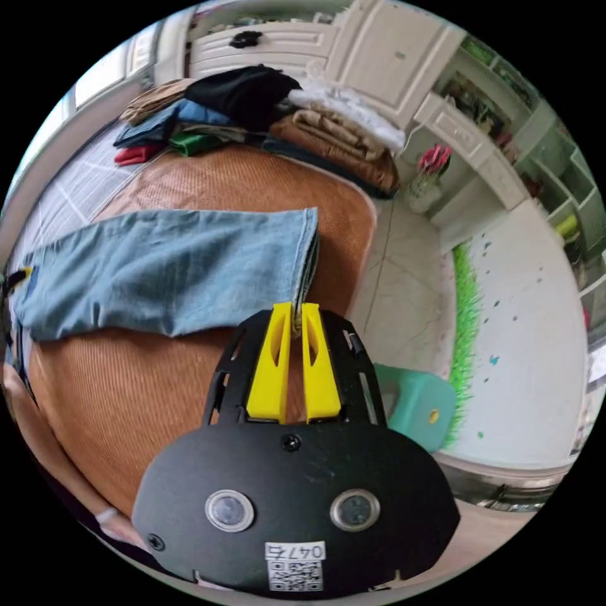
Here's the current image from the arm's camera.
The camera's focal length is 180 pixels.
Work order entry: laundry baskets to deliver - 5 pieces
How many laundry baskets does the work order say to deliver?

5 pieces

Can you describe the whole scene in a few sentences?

A black gripper with yellow fingers holds the end of a piece of light blue denim laid over a brown woven surface. Stacks of folded clothes sit at the far side, in front of white cabinets. To the right are a tiled floor, a teal plastic stool and a white wall decorated with green grass.

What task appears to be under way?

Folding clothes

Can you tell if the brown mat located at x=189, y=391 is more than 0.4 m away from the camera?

no

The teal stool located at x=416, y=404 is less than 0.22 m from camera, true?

no

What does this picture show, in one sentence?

A fisheye view of a black and yellow gripper handling blue denim on a brown surface in a room with piles of folded clothes.

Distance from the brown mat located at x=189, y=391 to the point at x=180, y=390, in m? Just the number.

0.014

